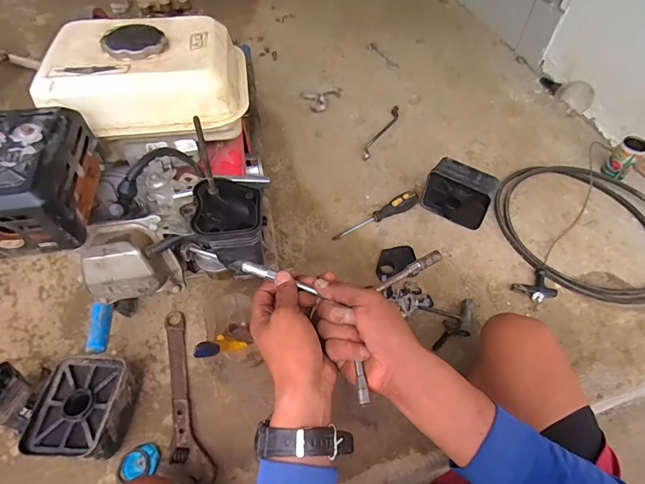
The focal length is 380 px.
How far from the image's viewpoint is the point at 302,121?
0.992 metres

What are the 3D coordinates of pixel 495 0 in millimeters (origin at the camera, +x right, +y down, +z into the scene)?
(584, -807, 1296)

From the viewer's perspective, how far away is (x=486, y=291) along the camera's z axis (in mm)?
699

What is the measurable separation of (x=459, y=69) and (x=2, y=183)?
1.141 m

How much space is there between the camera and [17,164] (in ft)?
1.106

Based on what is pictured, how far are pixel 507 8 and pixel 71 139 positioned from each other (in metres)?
1.375

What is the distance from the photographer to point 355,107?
102.7 cm

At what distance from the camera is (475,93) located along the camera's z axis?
107.5 centimetres

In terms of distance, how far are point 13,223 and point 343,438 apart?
33.6cm

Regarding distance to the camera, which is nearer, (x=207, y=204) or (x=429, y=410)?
(x=429, y=410)

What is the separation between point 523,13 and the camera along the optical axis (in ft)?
3.899

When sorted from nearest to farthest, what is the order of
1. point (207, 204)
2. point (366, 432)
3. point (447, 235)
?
point (207, 204)
point (366, 432)
point (447, 235)

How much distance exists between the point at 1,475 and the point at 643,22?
1.414 meters

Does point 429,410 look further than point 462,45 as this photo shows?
No

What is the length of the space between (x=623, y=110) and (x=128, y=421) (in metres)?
1.226

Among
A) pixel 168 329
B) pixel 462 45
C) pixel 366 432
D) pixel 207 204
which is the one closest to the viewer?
pixel 207 204

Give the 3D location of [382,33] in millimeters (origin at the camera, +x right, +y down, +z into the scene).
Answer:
(199, -668, 1260)

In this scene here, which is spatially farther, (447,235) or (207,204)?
(447,235)

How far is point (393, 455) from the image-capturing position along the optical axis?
54.2cm

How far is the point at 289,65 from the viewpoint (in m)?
1.159

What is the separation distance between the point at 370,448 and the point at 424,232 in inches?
16.54

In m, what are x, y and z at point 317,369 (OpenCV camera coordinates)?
(-0.004, 0.116, 0.340)

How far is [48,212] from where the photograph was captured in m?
0.331
